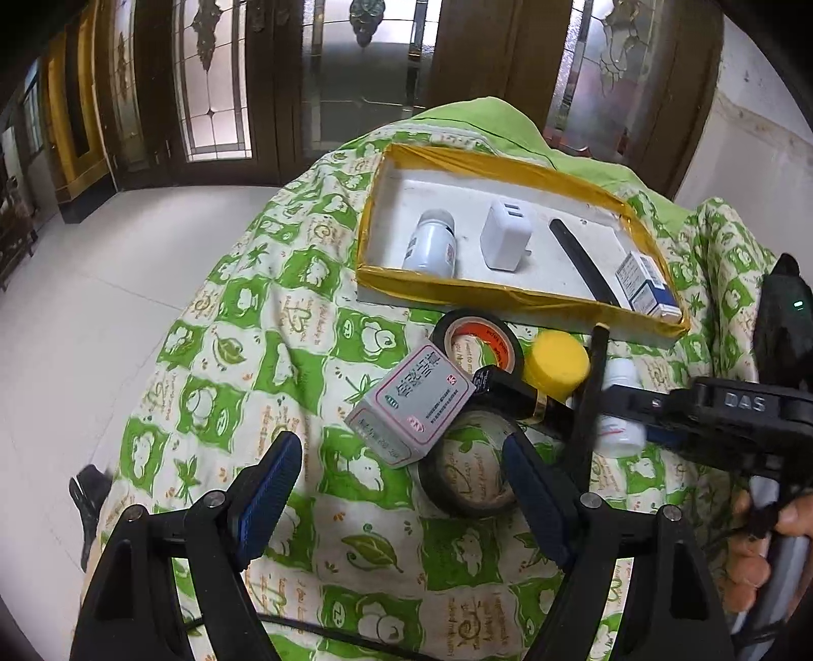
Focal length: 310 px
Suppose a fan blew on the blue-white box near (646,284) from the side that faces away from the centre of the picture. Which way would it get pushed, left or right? left
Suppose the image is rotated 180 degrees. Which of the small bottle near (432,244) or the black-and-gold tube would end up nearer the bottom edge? the small bottle
